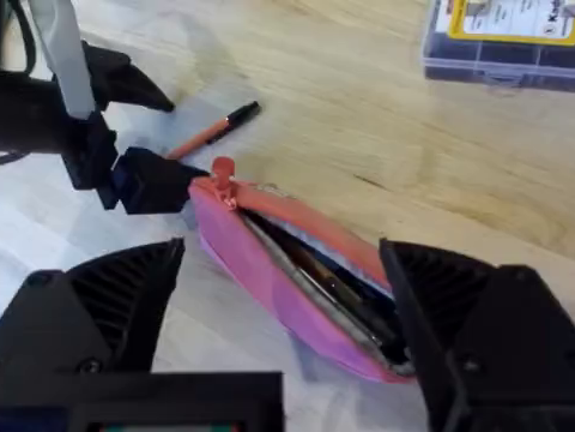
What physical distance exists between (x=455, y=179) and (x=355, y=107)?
0.369 feet

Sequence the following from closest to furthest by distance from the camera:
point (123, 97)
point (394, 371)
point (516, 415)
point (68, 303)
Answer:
point (516, 415) → point (68, 303) → point (394, 371) → point (123, 97)

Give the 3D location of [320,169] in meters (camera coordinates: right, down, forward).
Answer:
(0.030, -0.043, 0.406)

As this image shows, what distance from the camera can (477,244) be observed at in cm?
35.4

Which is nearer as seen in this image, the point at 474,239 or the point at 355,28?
the point at 474,239

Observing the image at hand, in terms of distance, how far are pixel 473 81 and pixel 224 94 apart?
239 mm

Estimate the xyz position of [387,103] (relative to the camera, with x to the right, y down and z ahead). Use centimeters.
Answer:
(9.1, -10.3, 40.2)

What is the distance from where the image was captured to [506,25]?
347 millimetres

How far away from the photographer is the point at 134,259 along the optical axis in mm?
160

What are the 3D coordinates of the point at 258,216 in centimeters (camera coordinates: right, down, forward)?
(-2.2, 0.0, 32.0)

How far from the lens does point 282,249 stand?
1.050 ft

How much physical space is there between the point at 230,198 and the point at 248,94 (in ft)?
0.553

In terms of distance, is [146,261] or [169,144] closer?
[146,261]

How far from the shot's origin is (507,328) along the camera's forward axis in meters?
0.118

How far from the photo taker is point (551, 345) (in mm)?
113

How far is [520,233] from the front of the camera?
34.7 centimetres

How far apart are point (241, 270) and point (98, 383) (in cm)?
25.4

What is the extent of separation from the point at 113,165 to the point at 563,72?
35.6cm

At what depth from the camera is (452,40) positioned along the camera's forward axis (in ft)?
1.179

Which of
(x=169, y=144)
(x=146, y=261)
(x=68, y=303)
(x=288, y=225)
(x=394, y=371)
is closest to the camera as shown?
(x=68, y=303)

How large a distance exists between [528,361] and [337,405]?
0.907 ft

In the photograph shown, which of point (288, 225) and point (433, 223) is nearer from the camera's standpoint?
point (288, 225)

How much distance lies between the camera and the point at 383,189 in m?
0.385
